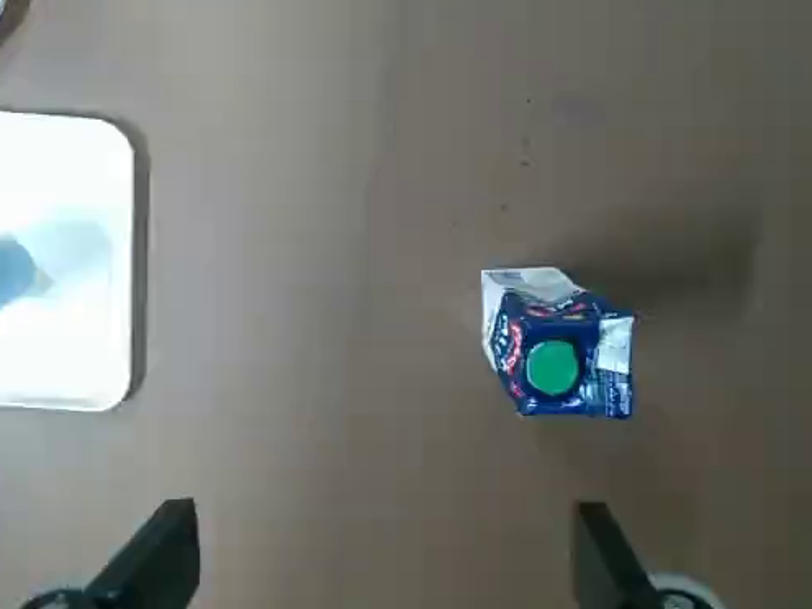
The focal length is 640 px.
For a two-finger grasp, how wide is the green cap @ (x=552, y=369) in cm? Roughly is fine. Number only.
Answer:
3
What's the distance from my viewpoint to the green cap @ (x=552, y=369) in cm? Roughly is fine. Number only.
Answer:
41
